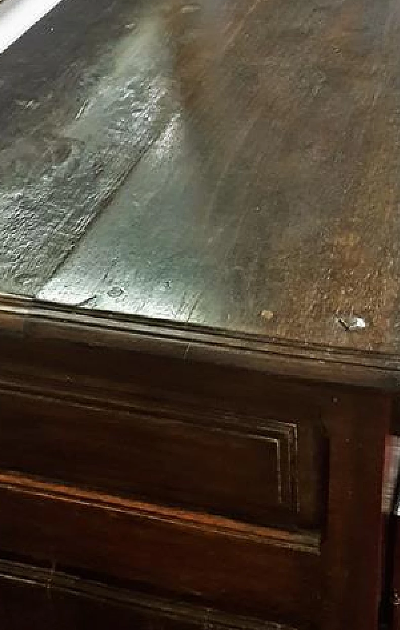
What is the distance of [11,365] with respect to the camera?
0.73 metres

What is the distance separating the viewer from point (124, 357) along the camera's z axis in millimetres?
680

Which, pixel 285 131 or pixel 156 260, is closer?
pixel 156 260

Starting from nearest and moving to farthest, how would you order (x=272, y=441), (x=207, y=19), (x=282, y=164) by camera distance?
1. (x=272, y=441)
2. (x=282, y=164)
3. (x=207, y=19)

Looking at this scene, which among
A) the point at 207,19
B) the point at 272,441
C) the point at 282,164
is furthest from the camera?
the point at 207,19

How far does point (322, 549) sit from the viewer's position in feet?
2.45

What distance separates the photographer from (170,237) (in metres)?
0.76

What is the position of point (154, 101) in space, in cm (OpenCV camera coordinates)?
(-4, -20, 95)

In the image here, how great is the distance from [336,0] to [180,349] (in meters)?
0.62

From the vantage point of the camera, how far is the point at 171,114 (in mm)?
924

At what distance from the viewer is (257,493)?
0.73 meters

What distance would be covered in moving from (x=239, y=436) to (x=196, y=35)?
524mm

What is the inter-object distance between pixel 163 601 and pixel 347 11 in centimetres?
65

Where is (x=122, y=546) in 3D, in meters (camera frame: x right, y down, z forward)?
(-0.06, 0.19, 0.82)

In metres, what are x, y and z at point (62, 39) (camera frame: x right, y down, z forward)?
(-0.14, -0.29, 1.08)

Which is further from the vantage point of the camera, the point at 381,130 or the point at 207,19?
the point at 207,19

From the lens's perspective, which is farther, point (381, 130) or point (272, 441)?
point (381, 130)

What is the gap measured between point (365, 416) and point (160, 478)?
178 millimetres

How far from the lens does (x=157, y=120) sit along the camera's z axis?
0.92 meters

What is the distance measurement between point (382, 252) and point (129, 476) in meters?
0.25

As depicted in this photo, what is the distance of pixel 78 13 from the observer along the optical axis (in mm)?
1139

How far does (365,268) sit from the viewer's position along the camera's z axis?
0.71 m

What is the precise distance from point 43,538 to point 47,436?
0.40ft
